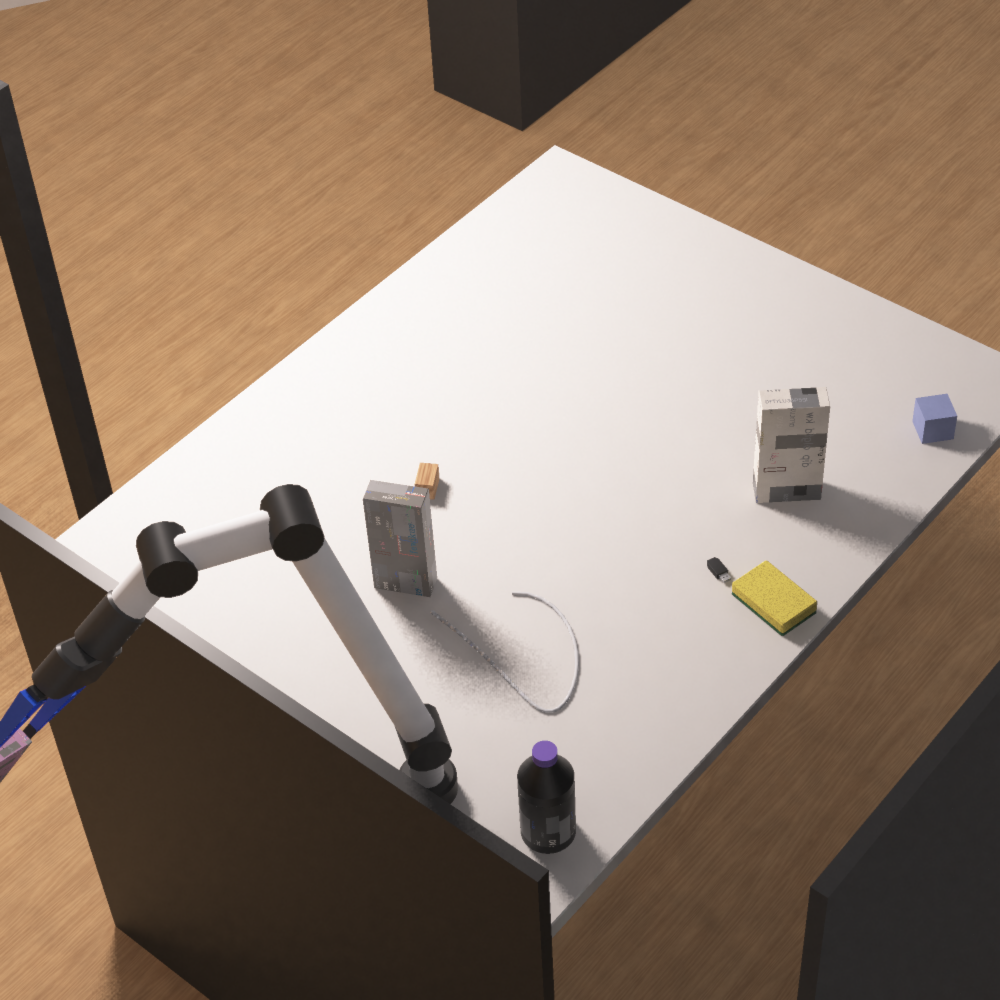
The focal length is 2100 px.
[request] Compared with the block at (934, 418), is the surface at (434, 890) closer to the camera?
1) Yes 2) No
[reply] 1)
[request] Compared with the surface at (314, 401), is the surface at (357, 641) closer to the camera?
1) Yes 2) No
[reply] 1)
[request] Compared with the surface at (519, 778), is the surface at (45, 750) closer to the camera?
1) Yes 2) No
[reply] 2)
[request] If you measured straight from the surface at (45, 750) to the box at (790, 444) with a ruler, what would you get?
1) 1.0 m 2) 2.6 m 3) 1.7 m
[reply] 3)
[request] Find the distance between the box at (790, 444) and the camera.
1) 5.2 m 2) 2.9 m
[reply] 2)
